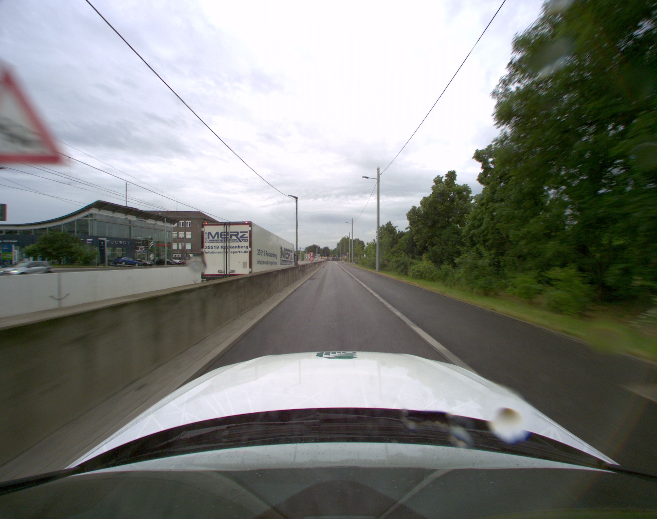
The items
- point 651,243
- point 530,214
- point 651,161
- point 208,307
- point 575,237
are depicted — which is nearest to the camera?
point 208,307

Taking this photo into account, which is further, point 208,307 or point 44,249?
point 44,249

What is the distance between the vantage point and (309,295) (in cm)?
977

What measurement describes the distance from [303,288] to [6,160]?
35.0 ft

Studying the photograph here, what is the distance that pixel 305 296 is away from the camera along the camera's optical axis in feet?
31.3

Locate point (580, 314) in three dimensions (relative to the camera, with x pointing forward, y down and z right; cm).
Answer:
(721, 163, 727)

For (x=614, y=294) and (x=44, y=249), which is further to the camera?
(x=44, y=249)

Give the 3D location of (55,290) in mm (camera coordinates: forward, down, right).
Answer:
(10313, 1350, -11663)

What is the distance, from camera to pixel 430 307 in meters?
7.01

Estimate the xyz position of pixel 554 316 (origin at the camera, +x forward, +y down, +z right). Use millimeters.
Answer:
(5971, 1395, 5385)

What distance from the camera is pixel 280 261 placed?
1924 cm

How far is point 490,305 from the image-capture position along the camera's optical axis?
6.78 m

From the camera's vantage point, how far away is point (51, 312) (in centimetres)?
960

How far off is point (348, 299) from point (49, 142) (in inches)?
310

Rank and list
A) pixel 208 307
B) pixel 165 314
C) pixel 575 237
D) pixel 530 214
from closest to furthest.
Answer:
pixel 165 314, pixel 208 307, pixel 575 237, pixel 530 214

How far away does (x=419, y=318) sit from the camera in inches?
234

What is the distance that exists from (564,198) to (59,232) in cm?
6056

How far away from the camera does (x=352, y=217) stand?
193 feet

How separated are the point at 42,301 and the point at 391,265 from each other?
24.6 meters

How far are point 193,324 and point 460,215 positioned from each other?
927 inches

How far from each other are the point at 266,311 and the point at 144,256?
2583 inches

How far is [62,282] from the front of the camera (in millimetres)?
10607

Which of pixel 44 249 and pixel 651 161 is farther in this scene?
pixel 44 249
